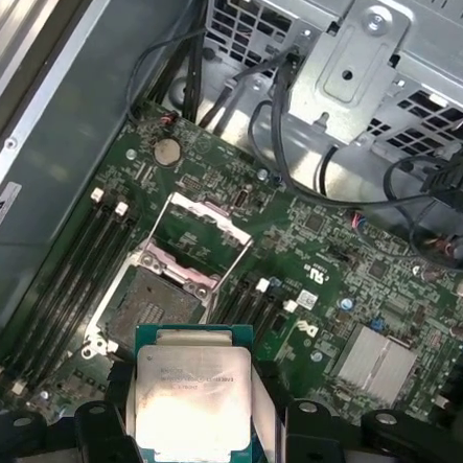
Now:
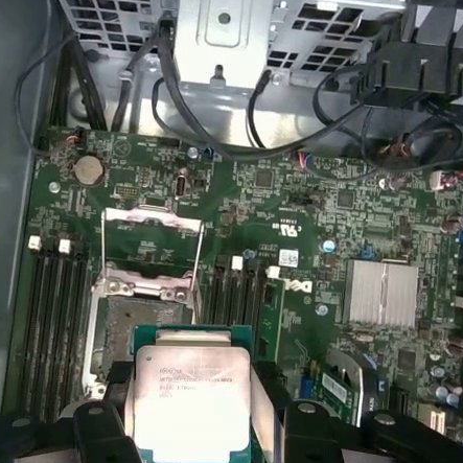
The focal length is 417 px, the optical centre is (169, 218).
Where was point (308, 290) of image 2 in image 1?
[312, 334]
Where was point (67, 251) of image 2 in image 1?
[121, 213]
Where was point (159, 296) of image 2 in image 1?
[182, 285]
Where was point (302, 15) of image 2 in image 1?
[412, 98]
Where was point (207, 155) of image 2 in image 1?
[275, 182]
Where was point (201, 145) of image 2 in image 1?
[274, 172]
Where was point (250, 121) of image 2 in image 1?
[322, 168]
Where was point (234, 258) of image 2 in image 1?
[262, 280]
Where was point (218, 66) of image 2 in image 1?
[325, 113]
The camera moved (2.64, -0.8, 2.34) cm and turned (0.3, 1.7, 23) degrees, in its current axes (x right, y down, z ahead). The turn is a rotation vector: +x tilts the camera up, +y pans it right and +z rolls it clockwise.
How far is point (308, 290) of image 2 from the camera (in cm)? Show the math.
Match in image 1: (312, 334)
Lens distortion: small
With the camera's turn undone = (312, 334) rotated by (-0.3, -1.7, -23) degrees = (333, 273)
Disparity in x = 333 - 308 = 25 px
Pixels from centre = 333 - 169 = 164 px
Depth = (focal length × move right - pixels from centre × move ahead) / disparity = (417 × 2.64 - 164 × 2.34) / 25 = (1100.88 - 383.76) / 25 = 717.12 / 25 = 28.7 cm
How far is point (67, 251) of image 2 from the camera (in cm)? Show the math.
Match in image 1: (121, 213)
Lens distortion: small
With the camera's turn undone = (121, 213) rotated by (-0.3, -1.7, -23) degrees = (111, 237)
Disparity in x = 111 - 67 = 44 px
Pixels from centre = 111 - 169 = -58 px
Depth = (focal length × move right - pixels from centre × move ahead) / disparity = (417 × 2.64 - (-58) × 2.34) / 44 = (1100.88 - (-135.72)) / 44 = 1236.6 / 44 = 28.1 cm
